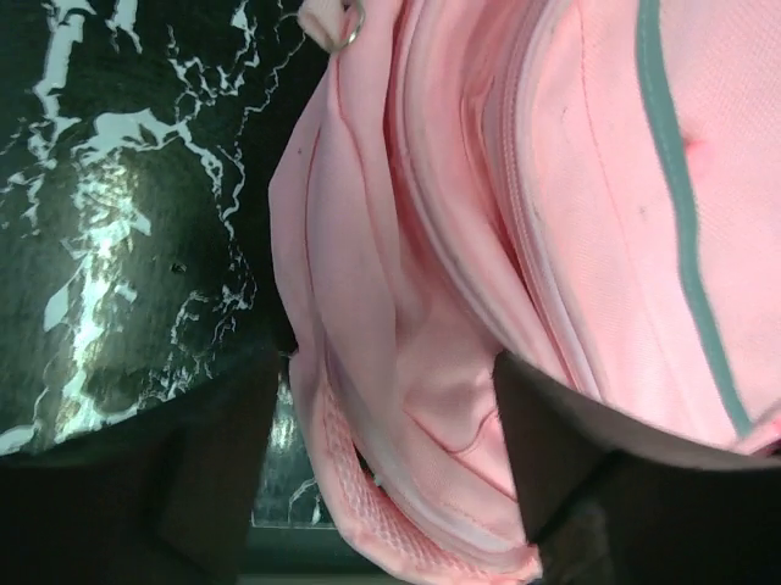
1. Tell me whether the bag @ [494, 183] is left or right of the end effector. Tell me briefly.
Right, as far as I can tell.
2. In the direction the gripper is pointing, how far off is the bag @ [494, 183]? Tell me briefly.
3.2 cm forward.
